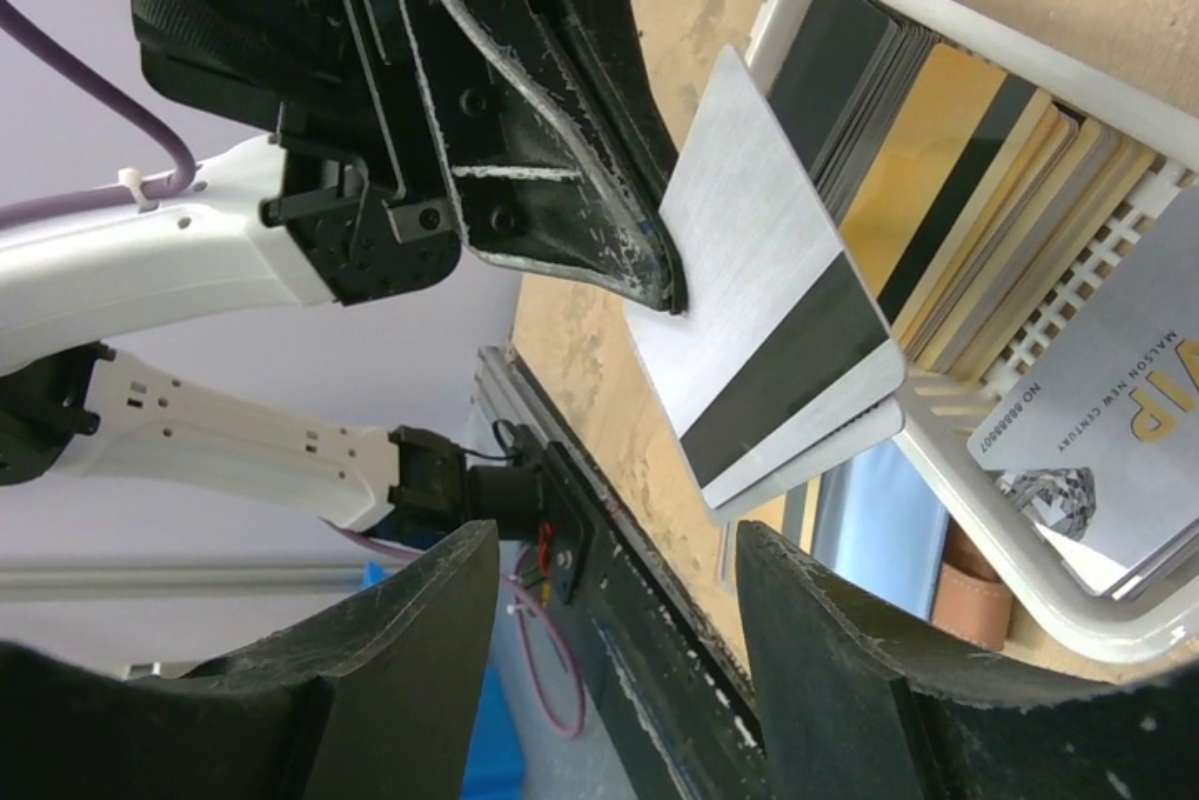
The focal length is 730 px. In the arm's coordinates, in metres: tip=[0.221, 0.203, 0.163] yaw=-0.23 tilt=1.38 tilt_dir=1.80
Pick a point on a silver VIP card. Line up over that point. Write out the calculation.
Silver VIP card: at (1146, 429)
Where the gripper would land: (989, 551)
Gap right in the image: about 0.039 m
Gap up in the image: about 0.025 m
Image right, in the arm's axes = (cos(yaw), sin(yaw)) = (cos(-0.23), sin(-0.23)) = (0.974, -0.228)
Image up, in the arm's axes = (-sin(yaw), cos(yaw)) = (0.228, 0.974)
Move = gap right * image right + gap up * image up = 0.039 * (0.974, -0.228) + 0.025 * (0.228, 0.974) = (0.044, 0.015) m
Target = tip + move = (0.221, 0.203) + (0.044, 0.015) = (0.265, 0.218) m
Distance to move = sqrt(0.044^2 + 0.015^2) = 0.046 m
Lined up already (within 0.02 m)? 0.046 >= 0.02, so no
